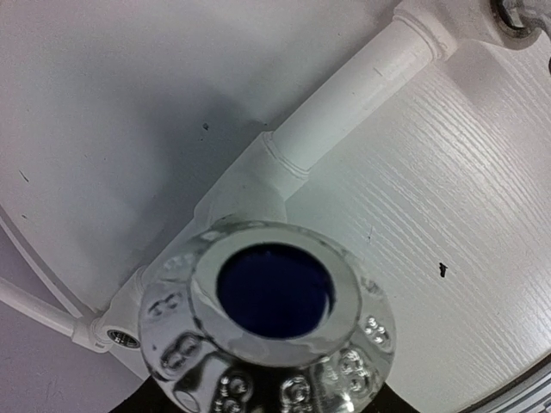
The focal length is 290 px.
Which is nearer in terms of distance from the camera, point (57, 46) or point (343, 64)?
point (343, 64)

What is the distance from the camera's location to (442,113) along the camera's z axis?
13.0 cm

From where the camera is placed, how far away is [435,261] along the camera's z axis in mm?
158

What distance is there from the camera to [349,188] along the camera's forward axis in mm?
159

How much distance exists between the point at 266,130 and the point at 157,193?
0.093 m

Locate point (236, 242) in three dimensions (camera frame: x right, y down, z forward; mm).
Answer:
(-9, 11, 80)

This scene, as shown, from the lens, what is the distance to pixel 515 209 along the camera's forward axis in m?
0.131

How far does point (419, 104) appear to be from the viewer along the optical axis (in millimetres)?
133

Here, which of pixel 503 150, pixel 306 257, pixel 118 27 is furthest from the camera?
pixel 118 27

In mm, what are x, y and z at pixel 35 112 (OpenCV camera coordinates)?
(-232, -89, 220)

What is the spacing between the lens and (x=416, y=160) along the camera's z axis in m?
0.143

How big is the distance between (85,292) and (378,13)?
376 mm

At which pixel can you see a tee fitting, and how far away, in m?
(244, 186), 0.143 m

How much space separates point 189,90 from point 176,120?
2.2 centimetres

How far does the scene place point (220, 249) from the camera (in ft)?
0.258

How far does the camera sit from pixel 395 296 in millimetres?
173

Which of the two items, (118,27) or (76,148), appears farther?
(76,148)

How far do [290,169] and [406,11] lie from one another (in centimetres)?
9.7
